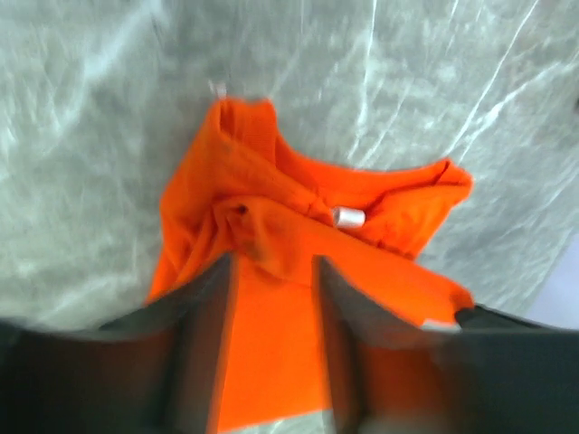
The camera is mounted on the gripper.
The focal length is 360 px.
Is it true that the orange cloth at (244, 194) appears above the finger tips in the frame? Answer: yes
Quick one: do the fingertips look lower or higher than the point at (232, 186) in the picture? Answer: lower
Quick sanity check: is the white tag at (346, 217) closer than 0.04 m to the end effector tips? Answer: no
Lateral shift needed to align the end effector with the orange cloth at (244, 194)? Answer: left by 0.015 m
